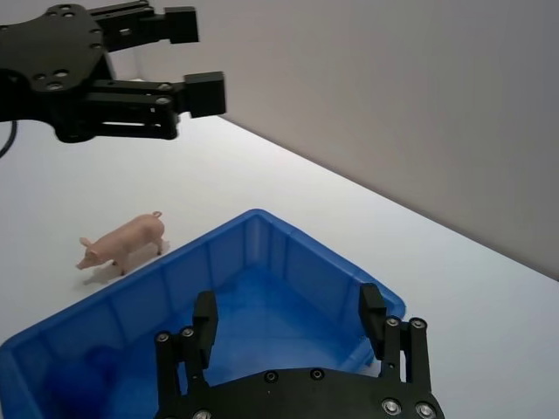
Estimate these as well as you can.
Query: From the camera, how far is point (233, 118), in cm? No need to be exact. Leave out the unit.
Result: 71
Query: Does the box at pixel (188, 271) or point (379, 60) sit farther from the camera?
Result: point (379, 60)
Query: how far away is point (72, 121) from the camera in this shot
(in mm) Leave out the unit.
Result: 147
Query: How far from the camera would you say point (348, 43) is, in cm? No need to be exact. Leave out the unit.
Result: 47
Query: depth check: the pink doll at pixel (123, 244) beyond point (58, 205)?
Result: no
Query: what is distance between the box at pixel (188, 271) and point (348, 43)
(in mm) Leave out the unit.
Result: 373
